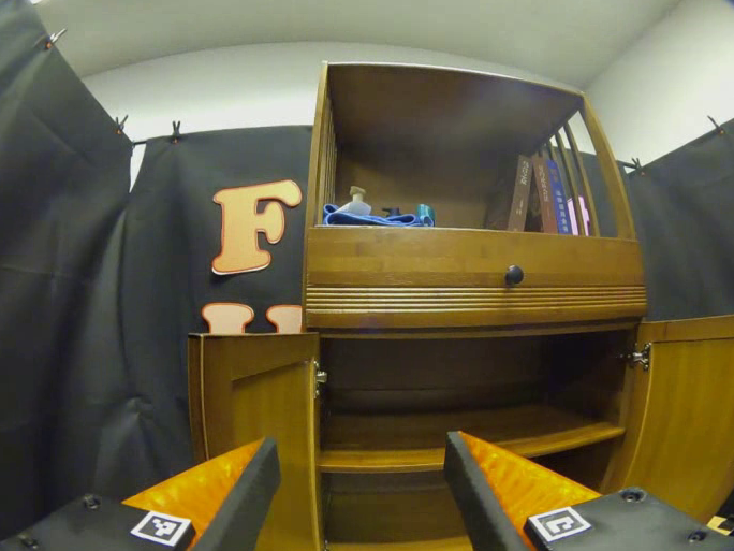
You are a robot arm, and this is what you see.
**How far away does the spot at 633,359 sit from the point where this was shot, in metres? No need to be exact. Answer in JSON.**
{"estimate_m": 0.43}

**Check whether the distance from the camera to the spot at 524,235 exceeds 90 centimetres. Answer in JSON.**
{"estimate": false}

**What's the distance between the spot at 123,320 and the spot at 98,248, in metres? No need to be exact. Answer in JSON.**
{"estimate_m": 0.25}

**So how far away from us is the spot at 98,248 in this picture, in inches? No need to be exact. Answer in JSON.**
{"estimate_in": 30}

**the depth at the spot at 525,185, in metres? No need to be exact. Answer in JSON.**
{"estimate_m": 0.70}

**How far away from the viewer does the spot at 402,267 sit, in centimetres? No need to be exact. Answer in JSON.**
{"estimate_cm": 45}

